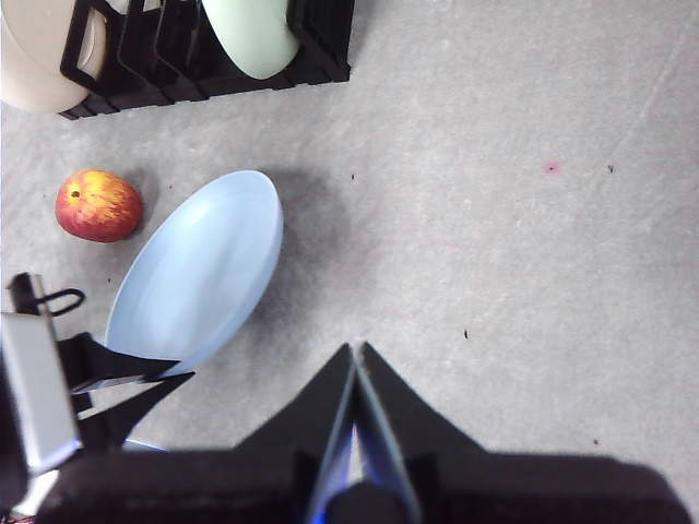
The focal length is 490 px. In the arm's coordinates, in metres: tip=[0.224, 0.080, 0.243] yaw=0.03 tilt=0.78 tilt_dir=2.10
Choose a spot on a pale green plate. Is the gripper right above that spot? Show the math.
Pale green plate: at (252, 32)
Spot straight below the gripper: (500, 390)
Gap right in the picture ~ -0.133 m
Gap up in the picture ~ 0.242 m
Picture right, in the arm's axes = (cos(yaw), sin(yaw)) = (cos(0.03), sin(0.03)) = (1.000, 0.030)
Picture up, in the arm's axes = (-sin(yaw), cos(yaw)) = (-0.030, 1.000)
Move = gap right * picture right + gap up * picture up = -0.133 * (1.000, 0.030) + 0.242 * (-0.030, 1.000) = (-0.140, 0.238) m
Target = tip + move = (0.224, 0.080) + (-0.140, 0.238) = (0.084, 0.318) m
Distance to move = sqrt((-0.140)**2 + 0.238**2) = 0.276 m
Lined up (within 0.02 m)? 0.276 >= 0.02, so no
